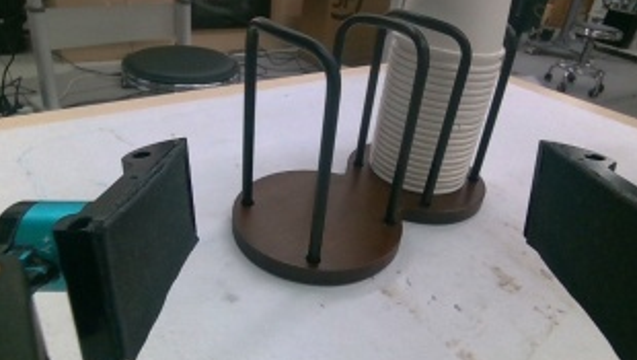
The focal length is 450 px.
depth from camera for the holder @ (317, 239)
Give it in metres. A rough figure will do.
Close to 0.24 metres.
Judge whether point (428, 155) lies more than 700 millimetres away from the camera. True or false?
false
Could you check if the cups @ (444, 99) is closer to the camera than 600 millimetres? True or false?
true
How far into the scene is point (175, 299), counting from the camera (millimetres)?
229 millimetres from the camera.
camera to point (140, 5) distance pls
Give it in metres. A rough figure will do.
Looks like 1.97 metres.
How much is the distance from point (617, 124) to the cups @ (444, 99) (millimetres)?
About 393 millimetres apart.
